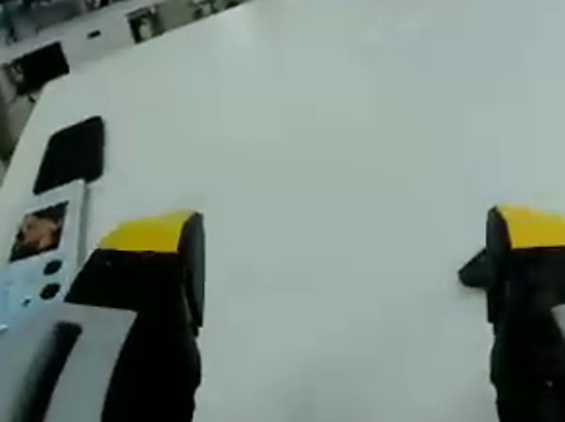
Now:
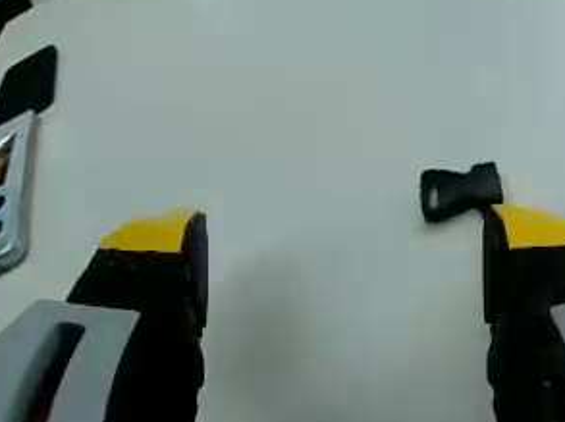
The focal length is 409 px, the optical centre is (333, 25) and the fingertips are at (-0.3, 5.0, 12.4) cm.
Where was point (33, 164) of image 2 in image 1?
[86, 232]
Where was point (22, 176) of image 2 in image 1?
[76, 243]
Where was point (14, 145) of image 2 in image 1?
[66, 212]
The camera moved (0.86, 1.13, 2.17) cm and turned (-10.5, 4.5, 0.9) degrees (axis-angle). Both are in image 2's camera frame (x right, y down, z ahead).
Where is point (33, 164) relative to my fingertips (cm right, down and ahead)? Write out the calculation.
In image 1: (86, 232)
Lens distortion: too large to triangulate
Estimated depth ≈ 19.2 cm
Right of the camera ≈ -18.6 cm
Down from the camera ≈ 8.6 cm
Offset = (right, down, depth) - fingertips = (-18.6, 8.6, 19.2) - (-0.3, 5.0, 12.4) = (-18.3, 3.6, 6.8) cm
Would the fingertips close on that exact spot? no
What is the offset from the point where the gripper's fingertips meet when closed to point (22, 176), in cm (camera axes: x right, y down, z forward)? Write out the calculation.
In image 1: (76, 243)
Lens distortion: too large to triangulate
Estimated depth ≈ 17.2 cm
Right of the camera ≈ -17.9 cm
Down from the camera ≈ 8.7 cm
Offset = (right, down, depth) - fingertips = (-17.9, 8.7, 17.2) - (-0.3, 5.0, 12.4) = (-17.6, 3.7, 4.8) cm
Would the fingertips close on that exact spot? no
